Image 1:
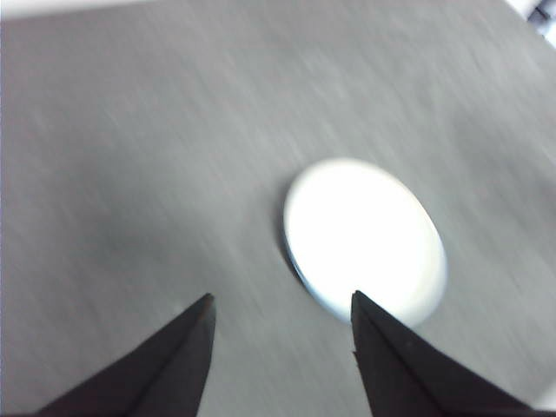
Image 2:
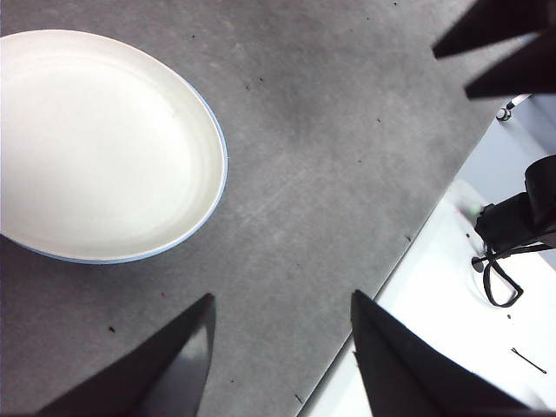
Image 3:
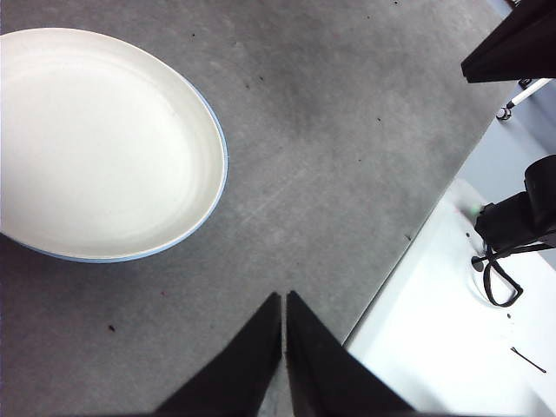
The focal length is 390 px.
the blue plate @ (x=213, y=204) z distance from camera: 12.5 inches
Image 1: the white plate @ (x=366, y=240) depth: 19.5 inches
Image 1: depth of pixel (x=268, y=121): 21.8 inches
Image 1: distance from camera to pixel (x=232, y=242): 17.7 inches
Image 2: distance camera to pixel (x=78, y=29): 14.6 inches
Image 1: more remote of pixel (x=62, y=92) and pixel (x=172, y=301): pixel (x=62, y=92)
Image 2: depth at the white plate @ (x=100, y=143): 12.9 inches
